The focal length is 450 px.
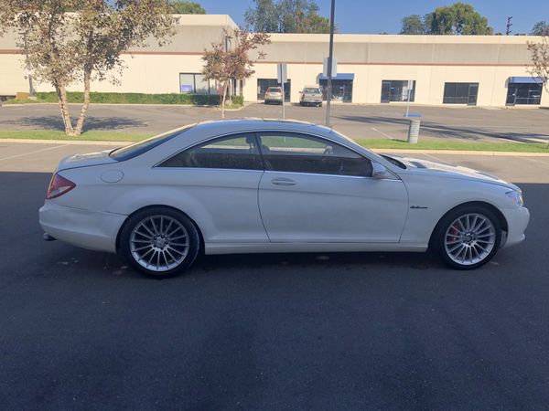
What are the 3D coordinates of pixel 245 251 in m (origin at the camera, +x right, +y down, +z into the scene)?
(-0.29, 0.46, 4.51)

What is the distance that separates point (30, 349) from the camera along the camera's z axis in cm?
313

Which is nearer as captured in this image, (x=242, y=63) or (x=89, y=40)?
(x=89, y=40)

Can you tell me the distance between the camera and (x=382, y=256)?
513 centimetres

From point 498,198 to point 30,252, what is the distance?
5037 mm

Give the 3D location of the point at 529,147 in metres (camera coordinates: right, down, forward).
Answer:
(8.92, -2.03, 15.88)

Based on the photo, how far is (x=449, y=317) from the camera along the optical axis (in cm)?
371

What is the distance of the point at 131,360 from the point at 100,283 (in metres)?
1.43

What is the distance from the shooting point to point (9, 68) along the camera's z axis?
151 feet

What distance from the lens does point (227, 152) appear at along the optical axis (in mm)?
4449

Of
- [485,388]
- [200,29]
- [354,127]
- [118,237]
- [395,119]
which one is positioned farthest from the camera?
[200,29]

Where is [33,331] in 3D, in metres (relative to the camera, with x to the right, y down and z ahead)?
(-1.79, 0.93, 3.37)

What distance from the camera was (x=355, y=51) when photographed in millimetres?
50344

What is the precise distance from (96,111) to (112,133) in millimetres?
15375

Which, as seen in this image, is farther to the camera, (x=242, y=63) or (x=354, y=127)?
(x=242, y=63)

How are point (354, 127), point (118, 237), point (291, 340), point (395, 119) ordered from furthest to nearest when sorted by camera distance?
point (395, 119), point (354, 127), point (118, 237), point (291, 340)

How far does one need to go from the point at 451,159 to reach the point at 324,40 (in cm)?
4091

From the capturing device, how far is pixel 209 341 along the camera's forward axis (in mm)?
3287

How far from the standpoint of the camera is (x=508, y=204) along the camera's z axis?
184 inches

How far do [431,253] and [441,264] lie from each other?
0.33m

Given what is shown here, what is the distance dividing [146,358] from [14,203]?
17.2ft

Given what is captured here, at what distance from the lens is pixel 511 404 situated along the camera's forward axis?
104 inches

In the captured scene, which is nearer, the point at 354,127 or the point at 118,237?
the point at 118,237
